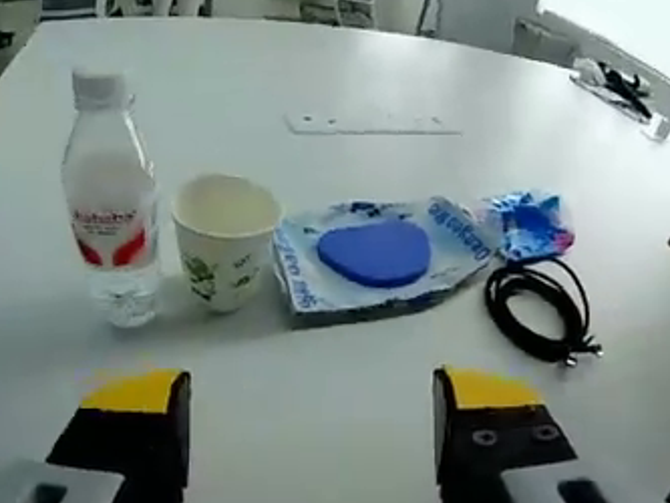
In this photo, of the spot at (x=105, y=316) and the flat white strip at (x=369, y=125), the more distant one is the flat white strip at (x=369, y=125).
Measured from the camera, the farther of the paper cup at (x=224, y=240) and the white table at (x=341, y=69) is the white table.
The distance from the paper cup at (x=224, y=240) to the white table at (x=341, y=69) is 624 mm.
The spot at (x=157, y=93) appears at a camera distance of 545 mm.
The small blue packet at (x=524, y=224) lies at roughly 462 mm from the camera.
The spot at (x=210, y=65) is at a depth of 658 mm.
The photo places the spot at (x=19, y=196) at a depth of 332 mm.
